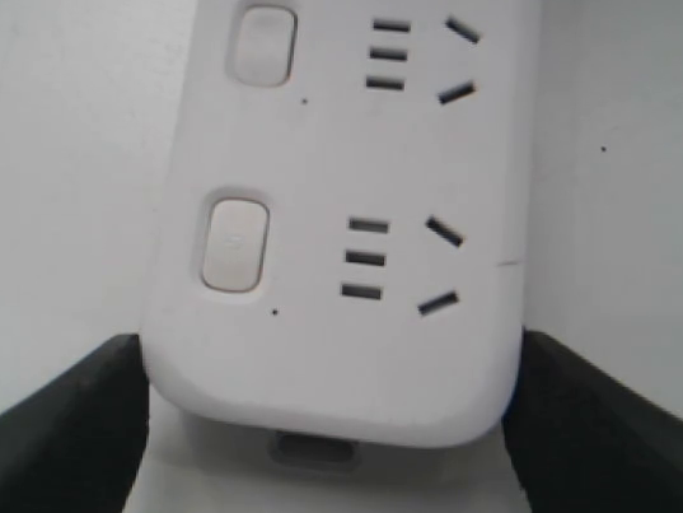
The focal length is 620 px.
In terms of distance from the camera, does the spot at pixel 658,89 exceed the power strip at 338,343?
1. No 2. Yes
2.
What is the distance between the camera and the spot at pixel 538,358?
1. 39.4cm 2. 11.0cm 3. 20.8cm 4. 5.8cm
2.
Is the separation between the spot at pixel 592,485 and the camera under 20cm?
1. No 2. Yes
2.
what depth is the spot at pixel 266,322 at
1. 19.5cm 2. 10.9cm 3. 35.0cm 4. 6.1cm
2.
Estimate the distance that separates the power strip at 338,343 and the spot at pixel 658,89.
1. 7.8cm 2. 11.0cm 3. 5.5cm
2.
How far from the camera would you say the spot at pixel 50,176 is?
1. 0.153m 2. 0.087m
1.
